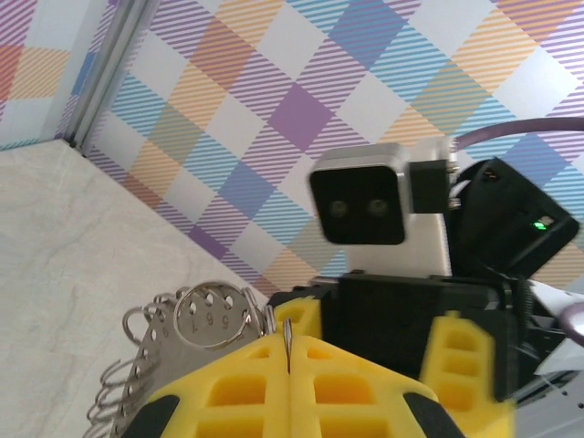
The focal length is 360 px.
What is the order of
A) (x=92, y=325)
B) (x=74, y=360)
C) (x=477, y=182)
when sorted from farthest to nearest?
(x=92, y=325), (x=74, y=360), (x=477, y=182)

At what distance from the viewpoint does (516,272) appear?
216 mm

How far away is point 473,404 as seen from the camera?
4.30 inches

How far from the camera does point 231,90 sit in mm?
644

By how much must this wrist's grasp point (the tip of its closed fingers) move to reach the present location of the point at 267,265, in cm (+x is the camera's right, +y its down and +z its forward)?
(-4.1, 6.0, 66.7)

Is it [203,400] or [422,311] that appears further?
[422,311]

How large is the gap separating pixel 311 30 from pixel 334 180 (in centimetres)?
51.4

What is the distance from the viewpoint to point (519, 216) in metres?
0.20

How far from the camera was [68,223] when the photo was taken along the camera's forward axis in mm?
534

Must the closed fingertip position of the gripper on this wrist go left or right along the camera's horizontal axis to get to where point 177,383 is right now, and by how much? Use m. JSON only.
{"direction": "left", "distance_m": 0.022}

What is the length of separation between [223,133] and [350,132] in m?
0.24

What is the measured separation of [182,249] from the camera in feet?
2.13

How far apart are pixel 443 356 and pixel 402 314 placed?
0.04 metres

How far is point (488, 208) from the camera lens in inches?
8.24

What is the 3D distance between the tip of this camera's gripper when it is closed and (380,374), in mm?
29

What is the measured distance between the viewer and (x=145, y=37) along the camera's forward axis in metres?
0.64

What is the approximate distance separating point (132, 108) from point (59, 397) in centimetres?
52.1

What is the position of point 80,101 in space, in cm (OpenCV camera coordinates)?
(-38.9, -22.4, 67.1)

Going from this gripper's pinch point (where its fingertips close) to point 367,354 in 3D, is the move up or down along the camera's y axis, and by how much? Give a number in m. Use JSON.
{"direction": "down", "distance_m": 0.032}

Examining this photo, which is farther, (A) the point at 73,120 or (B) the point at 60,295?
(A) the point at 73,120

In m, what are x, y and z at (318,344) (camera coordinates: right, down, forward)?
(0.007, 0.029, 0.083)

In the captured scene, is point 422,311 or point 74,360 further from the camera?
point 74,360

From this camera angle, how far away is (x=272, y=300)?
0.17 meters

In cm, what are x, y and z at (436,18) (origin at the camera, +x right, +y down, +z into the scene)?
(22.9, -30.8, 54.3)

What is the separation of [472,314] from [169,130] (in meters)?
0.67

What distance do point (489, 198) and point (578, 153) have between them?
1.686 ft

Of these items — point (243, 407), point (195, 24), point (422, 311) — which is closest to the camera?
point (243, 407)
